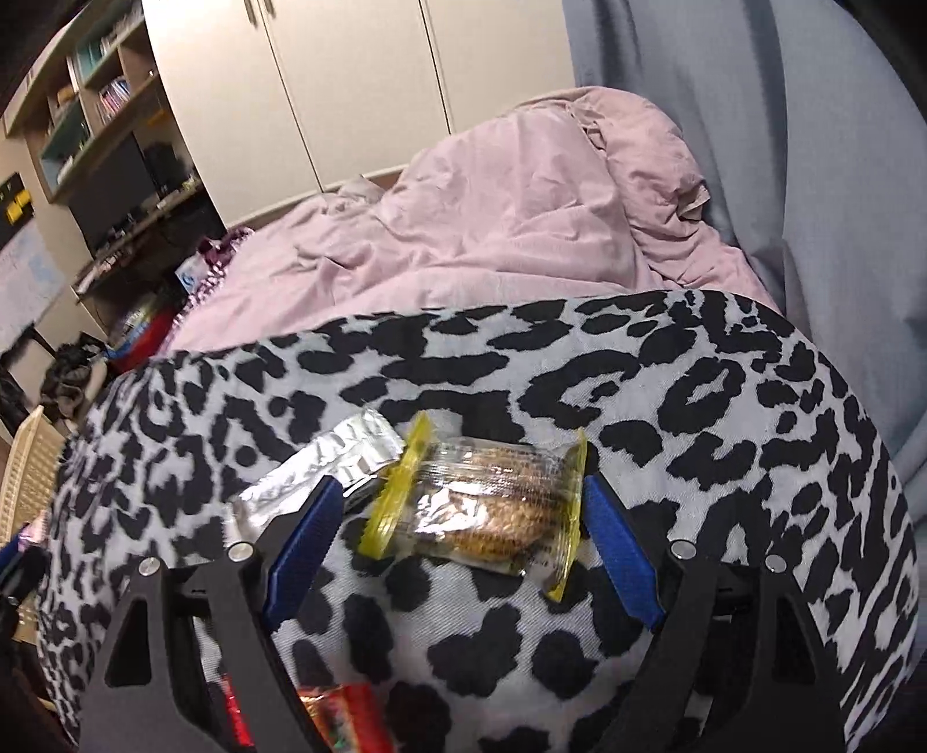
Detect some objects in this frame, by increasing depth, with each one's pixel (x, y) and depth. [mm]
1. clear yellow snack package: [514, 510]; 102 mm
2. silver foil packet: [364, 444]; 138 mm
3. pink blanket: [588, 191]; 476 mm

